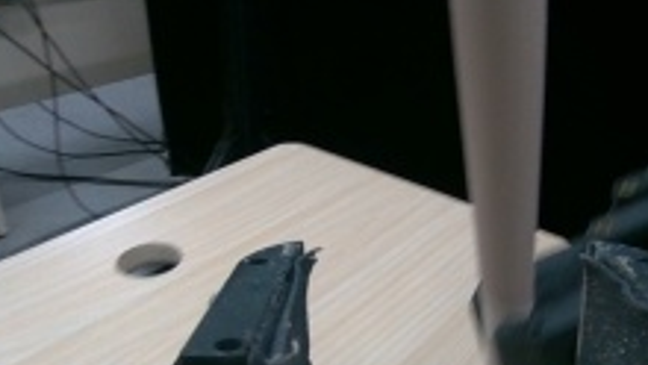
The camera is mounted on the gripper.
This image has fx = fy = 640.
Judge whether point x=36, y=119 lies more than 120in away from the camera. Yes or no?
no

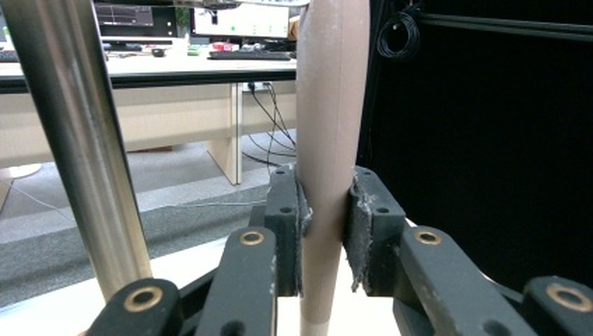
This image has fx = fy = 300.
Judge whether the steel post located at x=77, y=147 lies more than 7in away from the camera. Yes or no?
no

